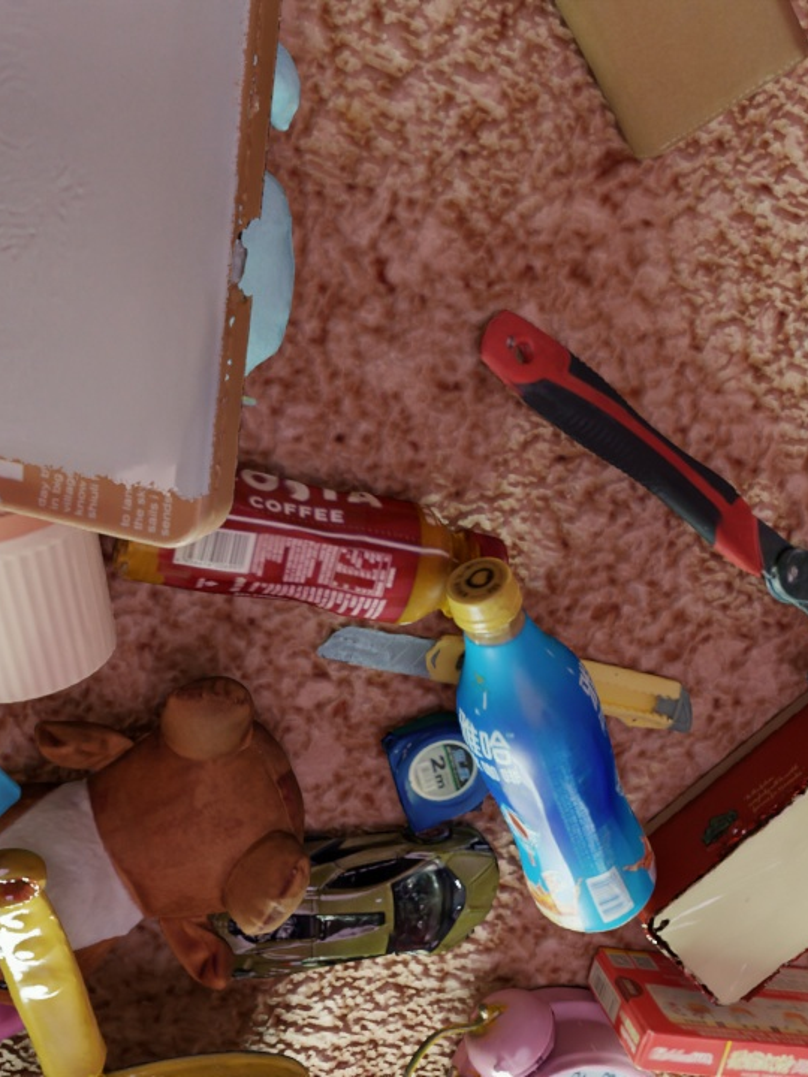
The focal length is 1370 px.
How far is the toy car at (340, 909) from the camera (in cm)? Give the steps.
Edges: (213, 920), (499, 876)
True span ≈ 14.6 cm
Span in the image = sqrt((499 - 213)^2 + (920 - 876)^2) = 289 px
Distance from the camera = focal length * true span / span in the image = 1370 * 14.6 / 289 = 69.2 cm
